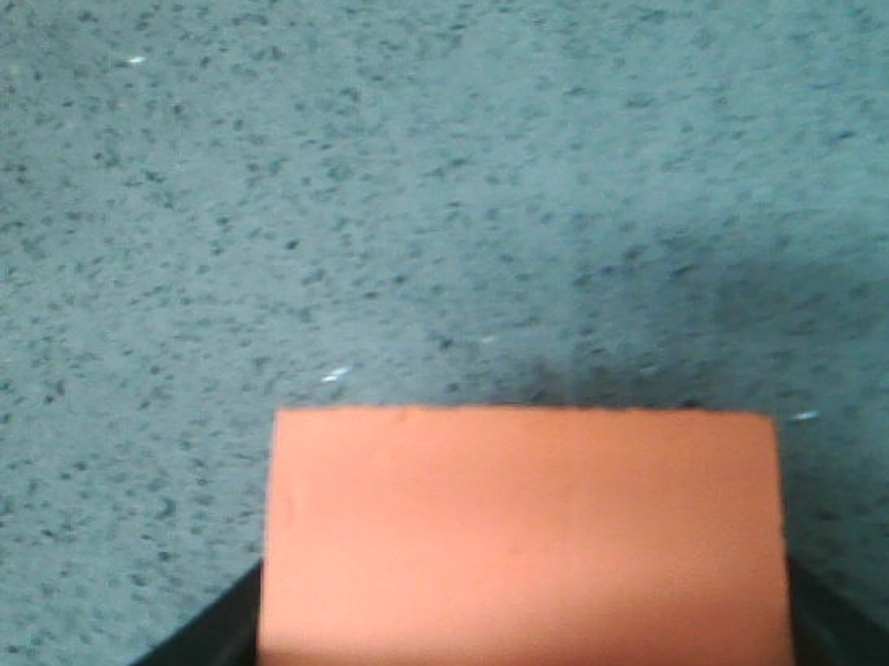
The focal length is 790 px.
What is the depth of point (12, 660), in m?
0.169
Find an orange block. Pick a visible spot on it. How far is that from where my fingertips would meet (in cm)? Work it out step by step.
Where the fingertips would meet: pixel (531, 582), depth ≈ 11.7 cm
Orange block: pixel (508, 590), depth ≈ 8.6 cm
Forward = object depth − fingertip depth = 8.6 − 11.7 = -3.1 cm
Right of the fingertips ≈ -0.3 cm
Down from the fingertips ≈ -0.8 cm
Total distance = √(forward² + right² + down²) = √((-3.1)² + (-0.3)² + (-0.8)²) = 3.2 cm
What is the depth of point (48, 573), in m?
0.173
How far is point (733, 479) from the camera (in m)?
0.092
